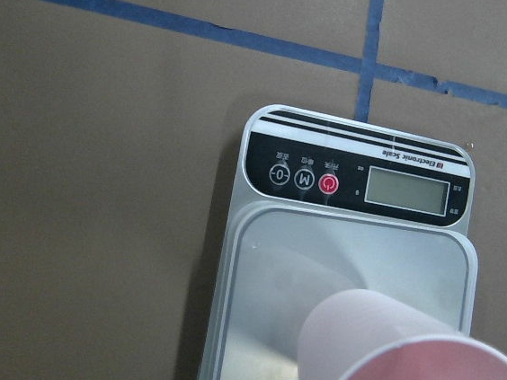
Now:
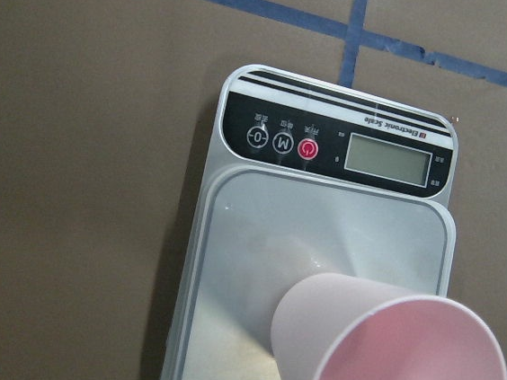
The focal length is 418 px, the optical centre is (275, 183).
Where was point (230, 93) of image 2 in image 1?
[252, 134]
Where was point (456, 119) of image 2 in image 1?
[471, 146]
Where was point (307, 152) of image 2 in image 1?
[328, 187]
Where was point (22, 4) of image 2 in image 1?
[51, 56]
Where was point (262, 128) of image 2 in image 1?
[284, 165]
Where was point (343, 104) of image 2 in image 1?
[362, 139]
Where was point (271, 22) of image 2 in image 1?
[287, 60]
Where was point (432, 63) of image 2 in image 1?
[445, 92]
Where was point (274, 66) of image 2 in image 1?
[293, 104]
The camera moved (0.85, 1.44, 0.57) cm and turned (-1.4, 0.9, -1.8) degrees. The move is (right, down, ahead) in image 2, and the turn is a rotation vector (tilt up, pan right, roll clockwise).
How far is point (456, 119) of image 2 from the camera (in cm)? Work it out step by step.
Same point in image 1: (471, 146)
Lens distortion: small
Without the rotation = (471, 146) rotated by (1.4, -0.9, 1.8) degrees = (465, 142)
Parallax in y = 142 - 119 = 23 px
Pixels from centre = 142 - 183 = -41 px
Depth = (focal length × move down - pixels from centre × move ahead) / parallax = (418 × 1.44 - (-41) × 0.57) / 23 = (601.92 - (-23.37)) / 23 = 625.29 / 23 = 27.2 cm
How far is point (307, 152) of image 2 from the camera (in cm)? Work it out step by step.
Same point in image 1: (328, 187)
Lens distortion: small
Without the rotation = (328, 187) rotated by (1.4, -0.9, 1.8) degrees = (321, 178)
Parallax in y = 178 - 152 = 26 px
Pixels from centre = 178 - 183 = -5 px
Depth = (focal length × move down - pixels from centre × move ahead) / parallax = (418 × 1.44 - (-5) × 0.57) / 26 = (601.92 - (-2.85)) / 26 = 604.77 / 26 = 23.3 cm
